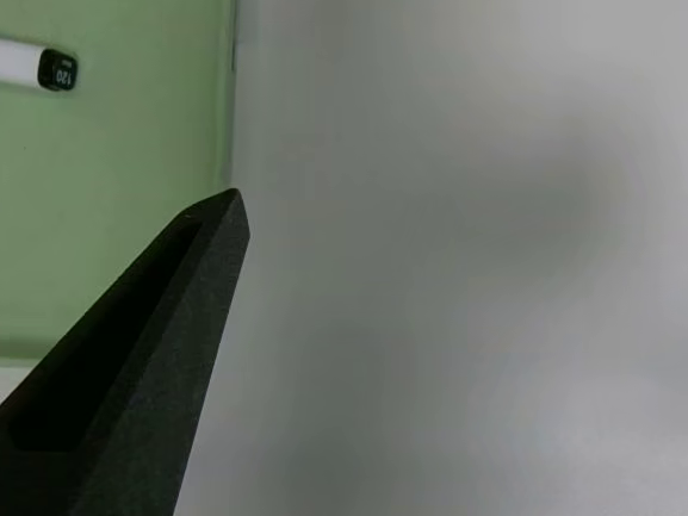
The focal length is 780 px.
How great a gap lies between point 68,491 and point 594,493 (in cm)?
20.2

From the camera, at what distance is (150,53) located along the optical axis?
27.2 cm

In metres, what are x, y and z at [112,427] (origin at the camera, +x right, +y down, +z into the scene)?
(-0.022, 0.016, 0.079)

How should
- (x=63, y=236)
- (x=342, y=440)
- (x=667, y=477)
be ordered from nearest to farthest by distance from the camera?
(x=667, y=477) < (x=342, y=440) < (x=63, y=236)

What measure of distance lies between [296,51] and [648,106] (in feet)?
0.38

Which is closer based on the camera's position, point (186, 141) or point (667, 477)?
point (667, 477)

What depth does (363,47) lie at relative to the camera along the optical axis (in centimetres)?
25.7

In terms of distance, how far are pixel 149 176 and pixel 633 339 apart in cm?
16.8

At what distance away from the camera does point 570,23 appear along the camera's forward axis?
24.1 centimetres

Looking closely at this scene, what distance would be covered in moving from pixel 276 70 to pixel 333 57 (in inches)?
0.78

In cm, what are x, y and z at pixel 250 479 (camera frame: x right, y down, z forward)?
(-3.0, 7.3, 26.5)

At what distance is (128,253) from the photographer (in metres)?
0.27

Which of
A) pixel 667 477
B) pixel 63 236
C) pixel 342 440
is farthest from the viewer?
pixel 63 236

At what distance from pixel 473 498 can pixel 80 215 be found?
0.531 ft

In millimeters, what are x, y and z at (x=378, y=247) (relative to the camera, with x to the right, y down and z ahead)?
(12, -4, 256)

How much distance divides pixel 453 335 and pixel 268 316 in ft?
0.20

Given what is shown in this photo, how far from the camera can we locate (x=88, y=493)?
0.07 metres

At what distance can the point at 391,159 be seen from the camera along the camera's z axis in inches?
10.03

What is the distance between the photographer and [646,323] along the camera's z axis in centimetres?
23.4

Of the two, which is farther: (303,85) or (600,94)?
(303,85)

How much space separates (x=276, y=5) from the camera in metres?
0.27

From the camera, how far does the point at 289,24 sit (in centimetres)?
26.4

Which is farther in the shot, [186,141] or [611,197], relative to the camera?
[186,141]
